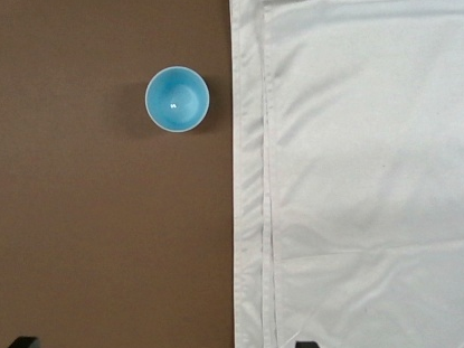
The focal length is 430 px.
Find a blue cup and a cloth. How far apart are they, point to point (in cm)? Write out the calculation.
Blue cup: pixel (176, 94), depth ≈ 59.3 cm
Cloth: pixel (391, 131), depth ≈ 60.2 cm
Difference in the image plane ≈ 30.4 cm
Depth difference = 60.2 − 59.3 = 0.9 cm
Distance = √(difference in the image plane² + depth difference²) = √(30.4² + 0.9²) = 30.4 cm
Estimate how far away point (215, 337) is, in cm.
64.2
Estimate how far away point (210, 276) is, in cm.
63.1
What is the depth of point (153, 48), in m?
0.589
